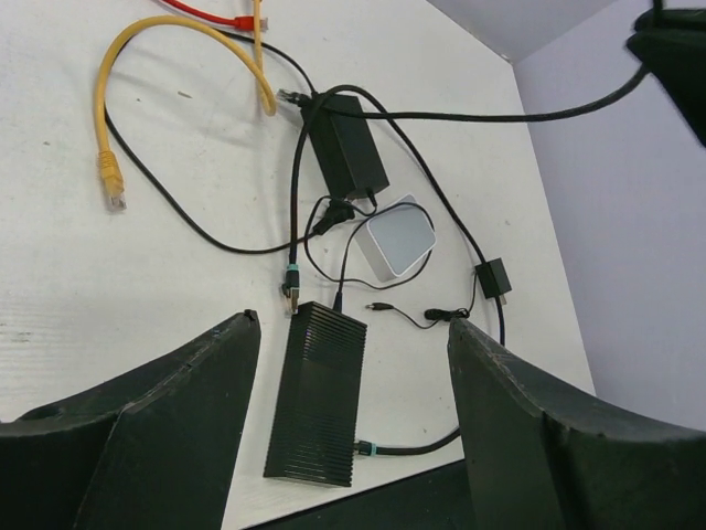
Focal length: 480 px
Input: To place the black adapter brick at pixel (x=340, y=133) at the black ribbed box at pixel (x=310, y=455), would a person move it down or up in the picture? Return JSON.
Output: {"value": "down"}
Input: Someone wants to drag the black ribbed box at pixel (x=310, y=455) to the yellow plug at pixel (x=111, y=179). Do they drag it right or left in the picture? Return JSON.
Output: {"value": "left"}
Input: Toward which side of the frame must the black adapter brick at pixel (x=340, y=133) be moved to get to the yellow plug? Say left or right. Return JSON.
Output: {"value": "left"}
Input: To reach the yellow plug, which vertical direction in the picture must the black ribbed box at pixel (x=310, y=455) travel? Return JSON.
Output: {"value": "up"}
